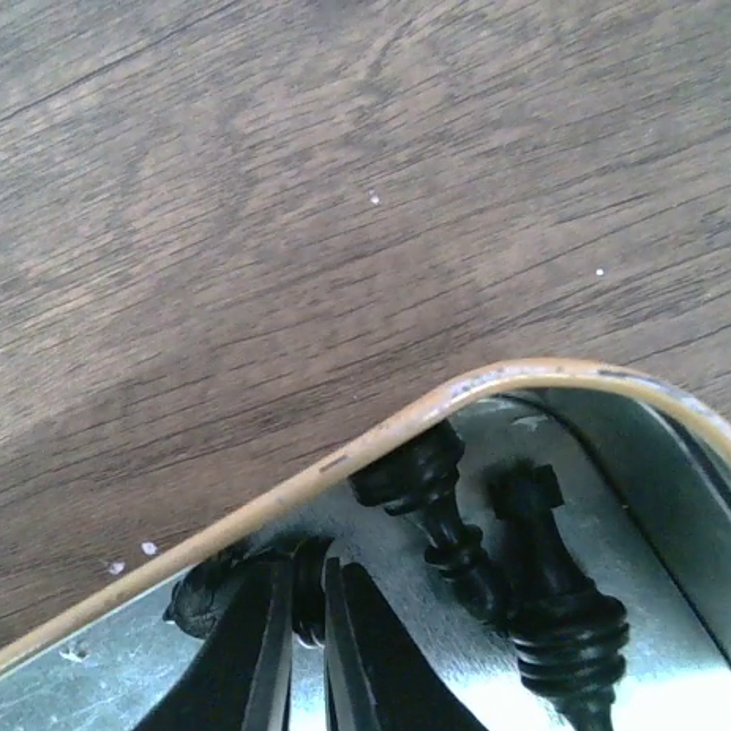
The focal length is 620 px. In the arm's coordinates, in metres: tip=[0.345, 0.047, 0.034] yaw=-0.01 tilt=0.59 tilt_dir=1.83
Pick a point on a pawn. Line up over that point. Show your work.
Pawn: pixel (569, 630)
Going straight down, the gripper lands at: (312, 594)
Error right in the picture: about 0.039 m
Error up in the picture: about -0.003 m
Picture right, in the arm's axes = (cos(yaw), sin(yaw)) = (cos(-0.01), sin(-0.01)) = (1.000, -0.010)
Picture up, in the arm's axes = (-sin(yaw), cos(yaw)) = (0.010, 1.000)
Move = error right * picture right + error up * picture up = 0.039 * (1.000, -0.010) + (-0.003) * (0.010, 1.000) = (0.039, -0.003) m
Goal = tip + move = (0.345, 0.047) + (0.039, -0.003) = (0.384, 0.044) m
Distance to move = sqrt(0.039^2 + (-0.003)^2) = 0.039 m
Already lined up (within 0.02 m)? 0.039 >= 0.02, so no
